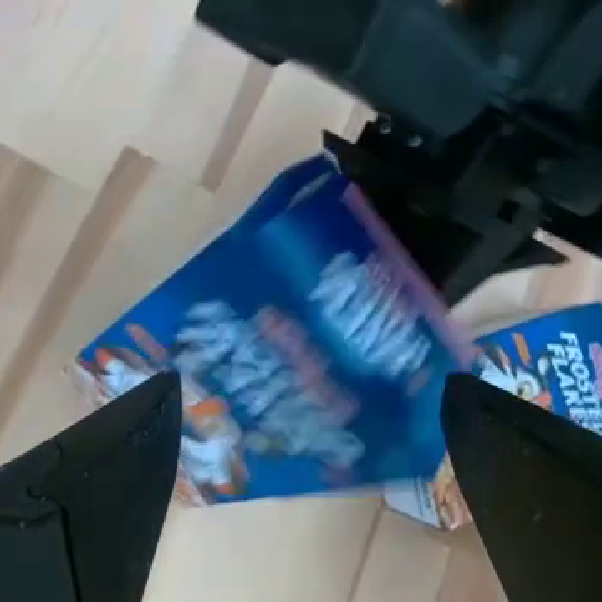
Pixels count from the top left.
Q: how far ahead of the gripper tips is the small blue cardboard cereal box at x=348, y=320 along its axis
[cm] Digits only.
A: 0.7
